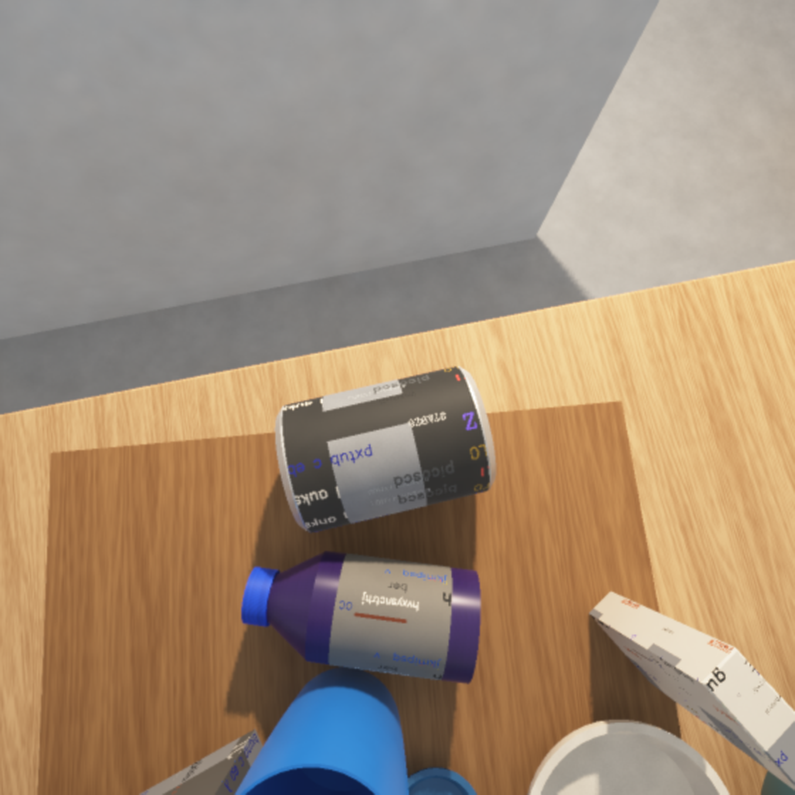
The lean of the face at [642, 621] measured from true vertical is 0 degrees.
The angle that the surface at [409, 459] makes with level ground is 19 degrees.
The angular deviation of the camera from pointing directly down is 11 degrees.
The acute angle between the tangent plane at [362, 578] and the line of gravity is 45 degrees.
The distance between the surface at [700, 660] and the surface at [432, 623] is 11.7 cm.
